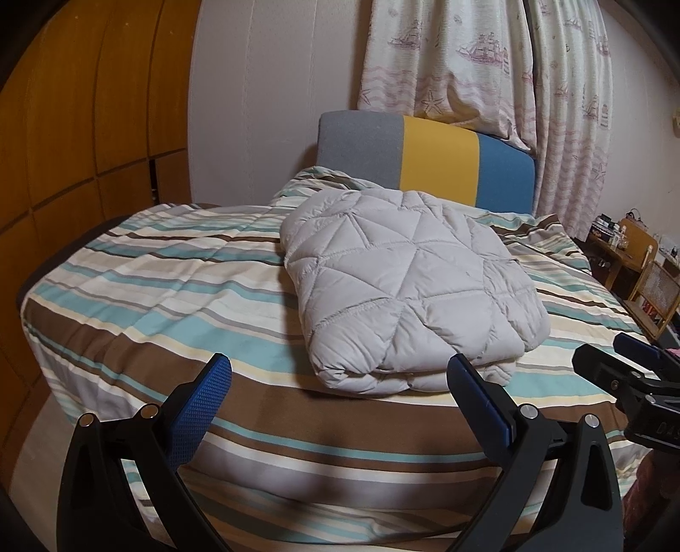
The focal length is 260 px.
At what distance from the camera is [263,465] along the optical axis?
174mm

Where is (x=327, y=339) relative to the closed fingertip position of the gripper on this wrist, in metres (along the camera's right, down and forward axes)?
(-0.011, 0.010, 0.077)

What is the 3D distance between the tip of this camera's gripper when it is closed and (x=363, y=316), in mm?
85

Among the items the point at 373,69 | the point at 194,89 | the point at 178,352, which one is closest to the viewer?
the point at 178,352

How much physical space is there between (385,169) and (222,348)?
3.441ft

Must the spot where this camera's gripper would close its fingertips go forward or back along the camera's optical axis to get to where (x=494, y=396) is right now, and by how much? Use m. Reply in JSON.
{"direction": "back", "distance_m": 0.058}

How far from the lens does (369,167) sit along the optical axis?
107.7cm

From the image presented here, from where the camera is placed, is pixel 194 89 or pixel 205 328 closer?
pixel 205 328

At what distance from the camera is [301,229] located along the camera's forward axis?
373 millimetres

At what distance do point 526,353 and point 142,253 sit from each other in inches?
28.22

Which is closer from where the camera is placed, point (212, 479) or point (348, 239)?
point (212, 479)

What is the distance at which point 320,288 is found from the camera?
251 millimetres

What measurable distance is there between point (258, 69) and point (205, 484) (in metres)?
1.747

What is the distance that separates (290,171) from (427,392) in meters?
1.468

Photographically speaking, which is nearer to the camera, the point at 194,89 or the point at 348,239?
the point at 348,239

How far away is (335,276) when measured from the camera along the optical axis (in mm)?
255

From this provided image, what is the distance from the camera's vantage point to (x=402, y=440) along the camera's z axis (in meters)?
0.199

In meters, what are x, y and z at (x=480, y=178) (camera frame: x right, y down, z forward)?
(0.667, -0.504, 1.058)

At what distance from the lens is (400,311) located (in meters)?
0.215

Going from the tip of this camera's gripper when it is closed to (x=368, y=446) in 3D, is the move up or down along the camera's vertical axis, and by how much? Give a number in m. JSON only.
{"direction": "down", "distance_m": 0.104}

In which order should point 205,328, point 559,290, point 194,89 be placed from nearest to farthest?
point 205,328, point 559,290, point 194,89

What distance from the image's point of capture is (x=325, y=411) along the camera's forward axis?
0.218 m

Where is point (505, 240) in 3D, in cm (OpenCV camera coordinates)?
(45.2, -11.9, 61.2)

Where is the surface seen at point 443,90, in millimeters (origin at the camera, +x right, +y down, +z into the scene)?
(504, -949, 954)

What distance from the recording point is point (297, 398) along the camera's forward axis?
0.744 feet

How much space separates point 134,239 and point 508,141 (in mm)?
1603

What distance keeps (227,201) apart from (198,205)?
985 millimetres
